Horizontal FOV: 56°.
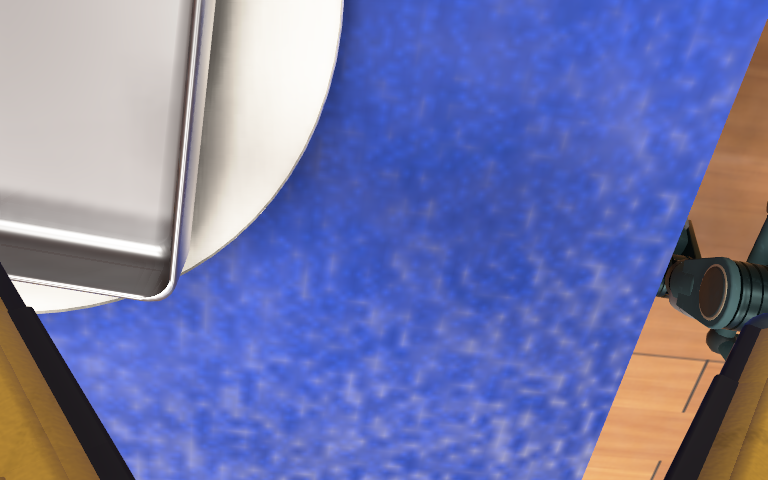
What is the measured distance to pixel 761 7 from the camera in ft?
0.840

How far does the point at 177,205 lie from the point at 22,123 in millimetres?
62

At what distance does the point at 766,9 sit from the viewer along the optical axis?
25.6 centimetres

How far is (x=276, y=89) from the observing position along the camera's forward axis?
246 mm

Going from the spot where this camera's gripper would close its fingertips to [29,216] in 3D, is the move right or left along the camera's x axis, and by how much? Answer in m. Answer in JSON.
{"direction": "left", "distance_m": 0.125}

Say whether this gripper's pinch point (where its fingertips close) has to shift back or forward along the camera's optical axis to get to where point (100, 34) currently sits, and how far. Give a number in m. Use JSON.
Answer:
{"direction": "forward", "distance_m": 0.110}

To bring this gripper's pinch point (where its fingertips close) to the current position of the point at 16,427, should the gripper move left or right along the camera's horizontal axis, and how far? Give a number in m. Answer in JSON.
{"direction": "left", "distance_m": 0.034}

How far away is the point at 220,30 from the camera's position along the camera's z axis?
23.9 centimetres

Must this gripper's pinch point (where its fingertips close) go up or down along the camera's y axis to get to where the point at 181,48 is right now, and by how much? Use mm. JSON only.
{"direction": "up", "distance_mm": 78}

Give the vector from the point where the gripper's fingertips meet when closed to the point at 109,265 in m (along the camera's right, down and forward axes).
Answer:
(-0.096, -0.008, 0.141)

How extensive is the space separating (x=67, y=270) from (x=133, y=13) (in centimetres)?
9.0

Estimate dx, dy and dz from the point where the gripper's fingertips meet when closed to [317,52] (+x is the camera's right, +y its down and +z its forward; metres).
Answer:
(-0.020, -0.080, 0.122)

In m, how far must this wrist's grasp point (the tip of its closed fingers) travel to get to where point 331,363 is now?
0.218

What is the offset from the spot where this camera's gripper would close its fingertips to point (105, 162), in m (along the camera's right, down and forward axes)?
(-0.094, -0.044, 0.132)

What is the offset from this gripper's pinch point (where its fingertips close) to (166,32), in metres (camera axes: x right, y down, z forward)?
(-0.067, -0.083, 0.110)

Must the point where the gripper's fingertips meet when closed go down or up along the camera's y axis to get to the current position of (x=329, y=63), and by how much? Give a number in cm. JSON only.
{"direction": "up", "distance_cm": 7.6}

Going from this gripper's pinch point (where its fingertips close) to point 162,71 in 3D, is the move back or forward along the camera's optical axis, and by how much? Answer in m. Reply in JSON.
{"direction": "forward", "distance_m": 0.117}

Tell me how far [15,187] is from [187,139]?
0.255 ft

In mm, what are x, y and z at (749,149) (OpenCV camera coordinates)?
(565, -140, 1118)

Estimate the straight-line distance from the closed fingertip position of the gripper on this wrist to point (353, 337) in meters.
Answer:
0.209
